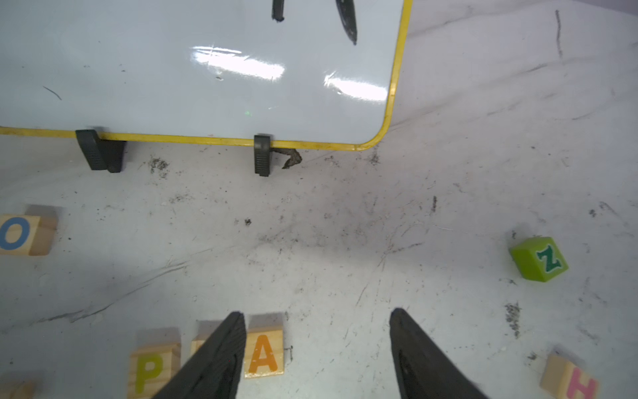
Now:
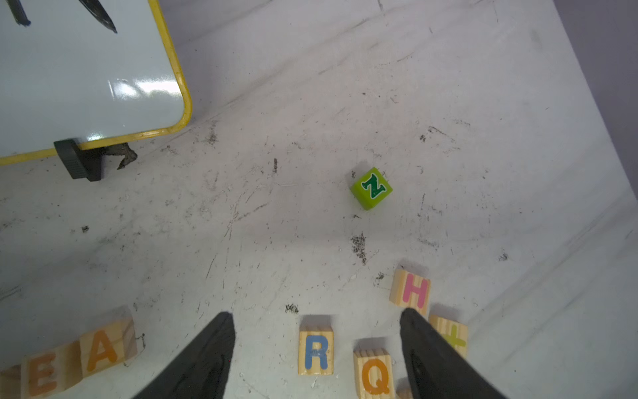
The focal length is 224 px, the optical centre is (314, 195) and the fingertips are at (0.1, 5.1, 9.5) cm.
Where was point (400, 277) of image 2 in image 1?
[563, 368]
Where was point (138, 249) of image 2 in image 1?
[294, 256]
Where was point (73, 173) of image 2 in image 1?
[257, 167]
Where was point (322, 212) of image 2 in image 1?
[477, 267]
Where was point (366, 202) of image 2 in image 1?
[537, 274]
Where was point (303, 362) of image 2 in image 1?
out of view
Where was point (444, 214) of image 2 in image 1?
[608, 306]
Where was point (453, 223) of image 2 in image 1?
[617, 319]
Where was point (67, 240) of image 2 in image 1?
[231, 228]
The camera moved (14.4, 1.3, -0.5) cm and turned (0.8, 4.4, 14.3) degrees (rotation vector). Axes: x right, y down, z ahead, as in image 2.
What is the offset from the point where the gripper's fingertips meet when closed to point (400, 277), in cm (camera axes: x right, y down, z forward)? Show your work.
Same point in image 1: (563, 368)
Lens distortion: small
Corrected for the turn = (563, 368) rotated by (-0.8, -4.4, -14.3) degrees = (561, 298)
Shift in x = 561 − 400 = 161 px
Pixels from centre = 561 − 314 = 247 px
Depth = (focal length × move right − pixels from centre × move ahead) / shift = (224 × 14.4 − 247 × (-0.5)) / 161 = (3225.6 − (-123.5)) / 161 = 3349.1 / 161 = 20.8 cm
Right of the camera ≈ 8.0 cm
Down from the camera ≈ 7.2 cm
From the fingertips = (right, down, depth) − fingertips = (8.0, 7.2, 20.8) − (0.1, 5.1, 9.5) = (7.9, 2.1, 11.3) cm
Between the fingers? no
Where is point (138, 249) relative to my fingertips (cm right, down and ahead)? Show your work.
Same point in image 1: (294, 256)
Lens distortion: small
Corrected for the turn = (294, 256) rotated by (-0.8, -4.4, -14.3) degrees = (293, 265)
Shift in x = 293 − 138 = 155 px
Pixels from centre = 293 − 314 = -21 px
Depth = (focal length × move right − pixels from centre × move ahead) / shift = (224 × 14.4 − (-21) × (-0.5)) / 155 = (3225.6 − 10.5) / 155 = 3215.1 / 155 = 20.7 cm
Right of the camera ≈ -16.3 cm
Down from the camera ≈ 4.7 cm
From the fingertips = (right, down, depth) − fingertips = (-16.3, 4.7, 20.7) − (0.1, 5.1, 9.5) = (-16.4, -0.4, 11.2) cm
Between the fingers? no
